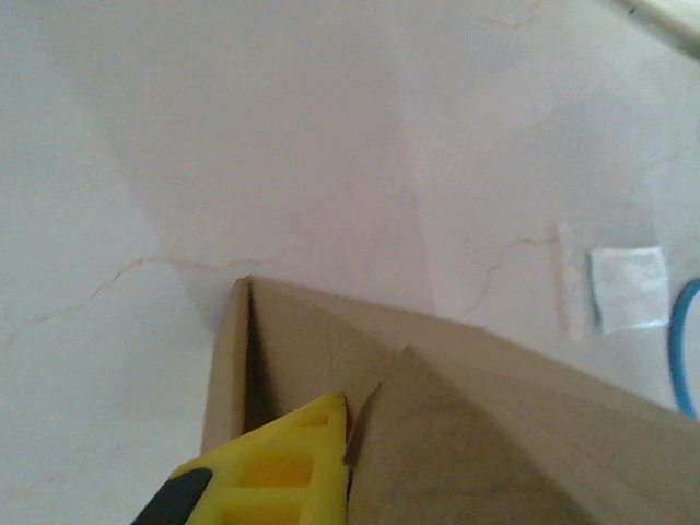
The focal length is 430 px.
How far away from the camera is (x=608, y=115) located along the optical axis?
36.7cm

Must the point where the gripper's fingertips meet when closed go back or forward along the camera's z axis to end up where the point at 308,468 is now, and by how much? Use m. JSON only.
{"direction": "back", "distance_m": 0.023}

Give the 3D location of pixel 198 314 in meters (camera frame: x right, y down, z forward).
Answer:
(-0.079, 0.027, 0.222)

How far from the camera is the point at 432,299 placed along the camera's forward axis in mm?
278

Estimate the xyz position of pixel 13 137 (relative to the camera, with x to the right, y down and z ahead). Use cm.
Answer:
(-15.8, -5.8, 19.9)

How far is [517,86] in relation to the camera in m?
0.33

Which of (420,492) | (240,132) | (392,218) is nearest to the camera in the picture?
(420,492)

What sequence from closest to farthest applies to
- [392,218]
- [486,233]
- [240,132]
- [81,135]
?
1. [81,135]
2. [240,132]
3. [392,218]
4. [486,233]

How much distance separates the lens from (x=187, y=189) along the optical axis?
0.744ft

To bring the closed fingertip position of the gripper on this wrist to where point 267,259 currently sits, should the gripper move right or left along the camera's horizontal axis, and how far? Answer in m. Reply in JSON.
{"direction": "left", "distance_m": 0.048}

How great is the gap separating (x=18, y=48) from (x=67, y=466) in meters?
0.20

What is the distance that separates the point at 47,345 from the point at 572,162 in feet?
1.21

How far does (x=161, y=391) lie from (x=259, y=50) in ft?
0.64

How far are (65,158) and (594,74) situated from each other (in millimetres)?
398

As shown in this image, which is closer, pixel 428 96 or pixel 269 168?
pixel 269 168

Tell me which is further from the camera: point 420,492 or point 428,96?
point 428,96

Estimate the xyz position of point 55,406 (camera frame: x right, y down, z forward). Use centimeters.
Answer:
(-13.5, 6.6, 19.4)

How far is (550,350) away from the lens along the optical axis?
312 mm

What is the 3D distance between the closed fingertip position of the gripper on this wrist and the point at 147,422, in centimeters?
15.8

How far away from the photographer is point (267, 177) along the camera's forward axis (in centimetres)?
24.4

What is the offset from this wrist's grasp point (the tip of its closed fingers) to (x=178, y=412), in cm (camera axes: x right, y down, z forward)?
(-8.7, 4.1, 12.0)

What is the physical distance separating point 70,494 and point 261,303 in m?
0.12

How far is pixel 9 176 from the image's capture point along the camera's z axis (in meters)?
0.20

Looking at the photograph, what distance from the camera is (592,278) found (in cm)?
33.6

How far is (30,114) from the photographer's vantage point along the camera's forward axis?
0.665ft

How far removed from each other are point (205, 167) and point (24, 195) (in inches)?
3.27

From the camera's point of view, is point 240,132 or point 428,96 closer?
point 240,132
